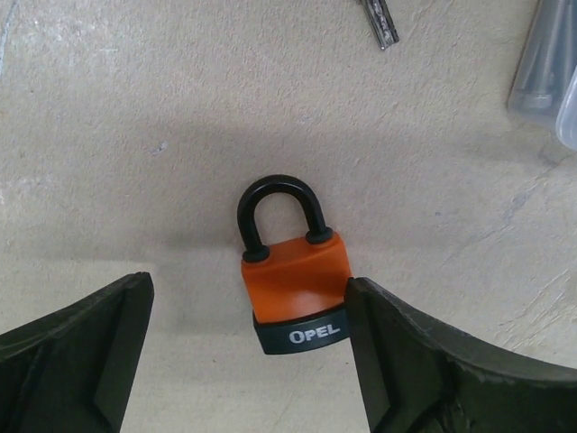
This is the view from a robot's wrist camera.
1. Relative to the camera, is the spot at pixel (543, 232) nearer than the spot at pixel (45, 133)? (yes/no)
No.
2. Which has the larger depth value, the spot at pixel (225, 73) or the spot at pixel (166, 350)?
spot at pixel (166, 350)
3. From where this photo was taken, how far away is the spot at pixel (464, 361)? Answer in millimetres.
73
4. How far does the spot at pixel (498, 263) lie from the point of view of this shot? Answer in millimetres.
184
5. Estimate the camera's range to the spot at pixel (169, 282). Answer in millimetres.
165
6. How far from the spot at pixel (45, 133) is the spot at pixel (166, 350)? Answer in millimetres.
109
